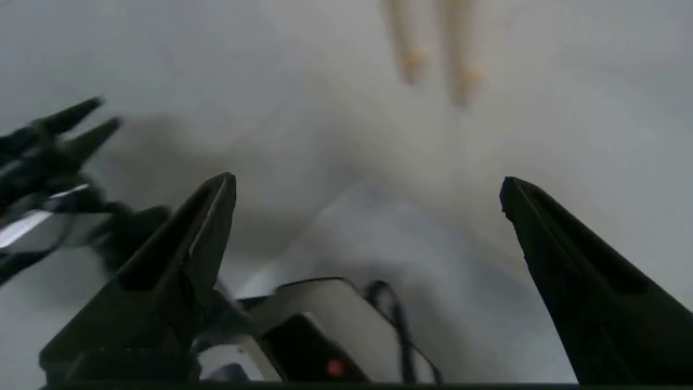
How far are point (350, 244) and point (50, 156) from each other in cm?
67.0

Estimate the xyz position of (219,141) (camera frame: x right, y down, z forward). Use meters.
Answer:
(-0.284, -0.120, 0.801)

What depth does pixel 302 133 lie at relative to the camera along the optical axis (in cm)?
93.0

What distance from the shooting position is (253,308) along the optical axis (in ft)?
2.530

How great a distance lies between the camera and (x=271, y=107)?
0.836 meters

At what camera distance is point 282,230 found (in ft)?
3.431

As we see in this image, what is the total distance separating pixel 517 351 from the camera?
0.689m

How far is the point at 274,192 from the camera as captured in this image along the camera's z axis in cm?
96.5

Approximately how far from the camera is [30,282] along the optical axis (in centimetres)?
67.0

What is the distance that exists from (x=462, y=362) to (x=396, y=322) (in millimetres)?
170

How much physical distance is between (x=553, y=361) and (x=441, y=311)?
0.733ft

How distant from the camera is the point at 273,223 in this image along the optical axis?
101.7 centimetres

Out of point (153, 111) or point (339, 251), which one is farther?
point (339, 251)

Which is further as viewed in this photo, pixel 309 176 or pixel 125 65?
pixel 309 176

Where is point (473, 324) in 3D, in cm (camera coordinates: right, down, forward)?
(27.1, 27.4, 74.4)

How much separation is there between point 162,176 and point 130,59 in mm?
244

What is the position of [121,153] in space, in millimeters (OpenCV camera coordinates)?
(-438, -81, 694)

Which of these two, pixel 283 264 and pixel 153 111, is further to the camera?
pixel 283 264

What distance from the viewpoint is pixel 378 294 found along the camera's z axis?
75.5 centimetres

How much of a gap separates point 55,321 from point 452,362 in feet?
2.664

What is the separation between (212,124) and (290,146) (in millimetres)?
215
